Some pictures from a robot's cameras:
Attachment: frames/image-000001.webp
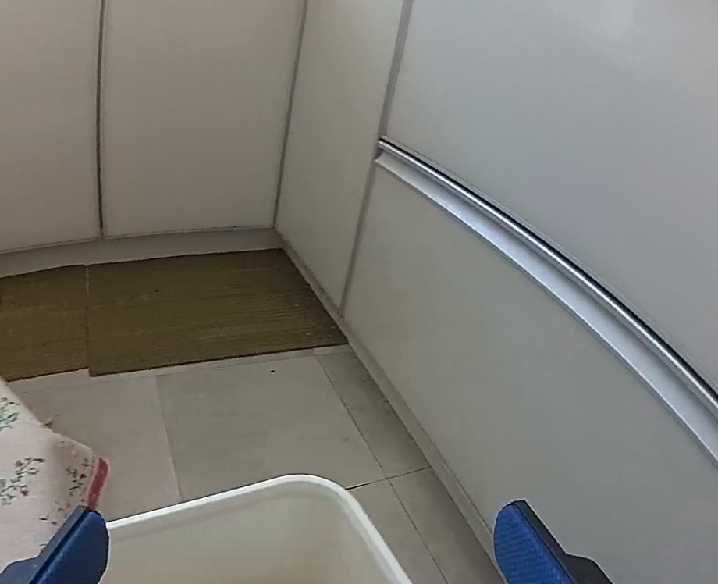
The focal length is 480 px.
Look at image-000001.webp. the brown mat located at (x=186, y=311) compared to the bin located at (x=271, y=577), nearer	the bin
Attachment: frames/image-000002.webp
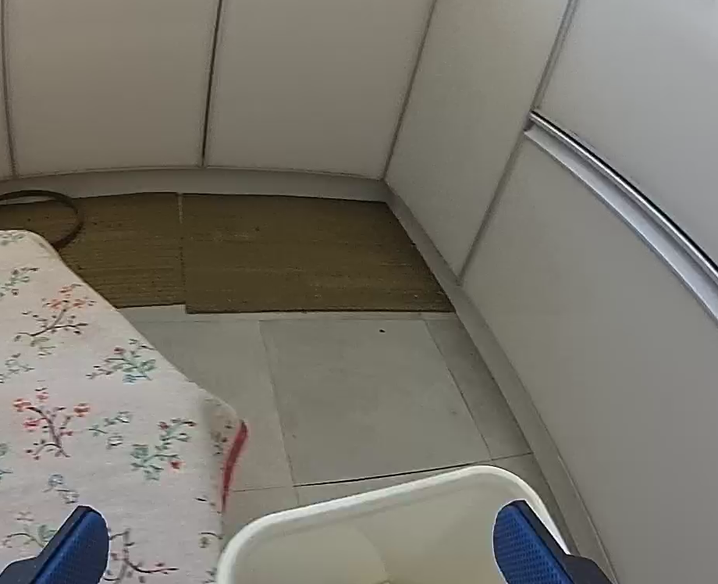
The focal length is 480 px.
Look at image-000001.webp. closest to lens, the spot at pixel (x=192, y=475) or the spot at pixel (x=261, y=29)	the spot at pixel (x=192, y=475)
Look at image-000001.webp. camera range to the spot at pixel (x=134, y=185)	92.6cm
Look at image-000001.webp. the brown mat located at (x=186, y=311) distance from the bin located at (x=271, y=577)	65.7cm
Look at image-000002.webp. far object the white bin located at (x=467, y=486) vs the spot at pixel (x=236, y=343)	the spot at pixel (x=236, y=343)
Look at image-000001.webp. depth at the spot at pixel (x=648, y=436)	34.1cm
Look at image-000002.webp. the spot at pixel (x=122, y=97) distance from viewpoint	78.3cm
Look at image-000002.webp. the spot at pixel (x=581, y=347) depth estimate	55.2cm
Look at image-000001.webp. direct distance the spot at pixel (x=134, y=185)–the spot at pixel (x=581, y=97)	86.2cm
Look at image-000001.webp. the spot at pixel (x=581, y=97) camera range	38.8cm
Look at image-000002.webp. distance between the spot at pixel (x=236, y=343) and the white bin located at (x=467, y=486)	47.9cm
